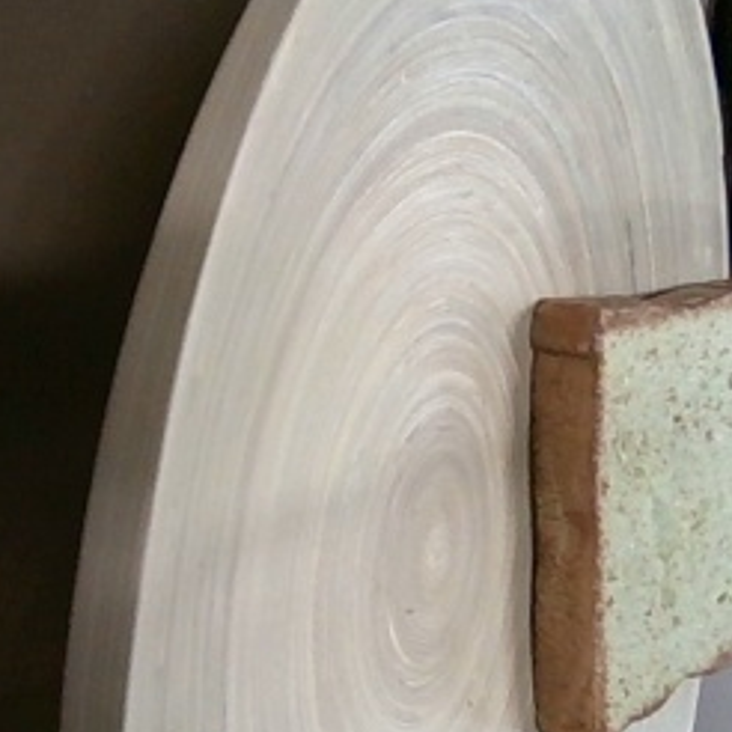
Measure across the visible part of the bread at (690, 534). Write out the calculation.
True size ≈ 10.7 cm
Opposite edges: (690, 287), (690, 676)
Apparent size = 676 − 287 = 389 px
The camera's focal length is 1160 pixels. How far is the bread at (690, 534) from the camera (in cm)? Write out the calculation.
Depth = focal length × true size ÷ apparent size = 1160 × 10.7 ÷ 389 = 31.9 cm
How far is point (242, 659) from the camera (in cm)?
19.5
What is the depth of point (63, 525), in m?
0.188
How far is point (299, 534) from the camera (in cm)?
21.1
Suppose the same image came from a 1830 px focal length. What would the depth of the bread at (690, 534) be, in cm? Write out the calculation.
Depth = focal length × true size ÷ apparent size = 1830 × 10.7 ÷ 389 = 50.3 cm
